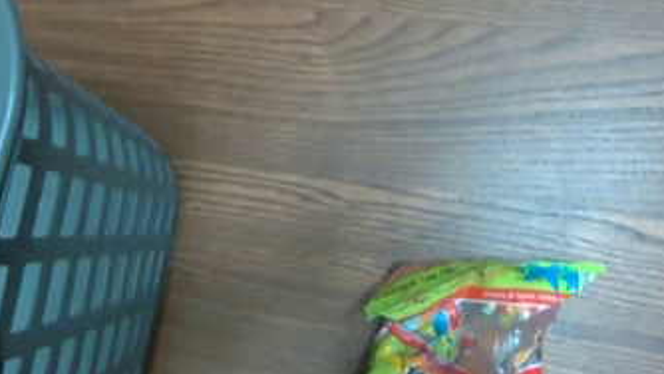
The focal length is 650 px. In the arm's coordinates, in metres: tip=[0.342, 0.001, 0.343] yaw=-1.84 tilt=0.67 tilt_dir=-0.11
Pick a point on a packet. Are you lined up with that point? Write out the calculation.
Packet: at (468, 313)
Where the gripper would land if it went straight down: (392, 274)
Gap right in the picture ≈ 0.046 m
Gap up in the picture ≈ -0.020 m
Picture right, in the arm's axes = (cos(yaw), sin(yaw)) = (cos(-1.84), sin(-1.84)) = (-0.266, -0.964)
Picture up, in the arm's axes = (-sin(yaw), cos(yaw)) = (0.964, -0.266)
Move = gap right × picture right + gap up × picture up = 0.046 × (-0.266, -0.964) + (-0.020) × (0.964, -0.266) = (-0.032, -0.039) m
Target = tip + move = (0.342, 0.001) + (-0.032, -0.039) = (0.310, -0.038) m
Distance to move = √((-0.032)² + (-0.039)²) = 0.050 m
Lined up (within 0.02 m)? 0.050 ≥ 0.02, so no
